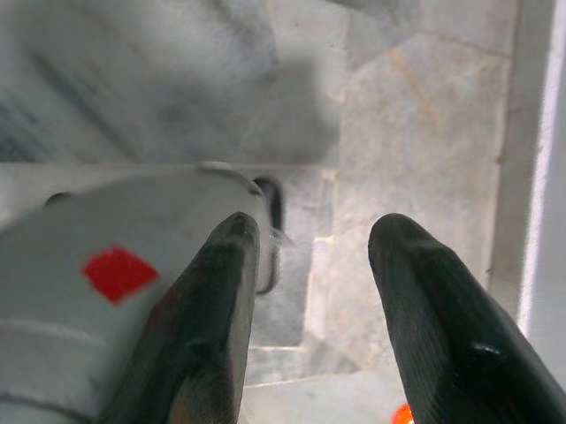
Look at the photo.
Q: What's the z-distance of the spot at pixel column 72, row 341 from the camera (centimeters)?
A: around 8.9 cm
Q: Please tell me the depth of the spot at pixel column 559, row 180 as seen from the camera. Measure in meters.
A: around 0.526 m
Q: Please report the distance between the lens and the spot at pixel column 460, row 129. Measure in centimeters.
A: around 61.9 cm
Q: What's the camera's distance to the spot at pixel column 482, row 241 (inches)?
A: around 25.0 in
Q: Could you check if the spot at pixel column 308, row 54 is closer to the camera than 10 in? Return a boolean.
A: false
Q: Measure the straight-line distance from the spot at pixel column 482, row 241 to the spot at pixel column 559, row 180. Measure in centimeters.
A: around 15.7 cm
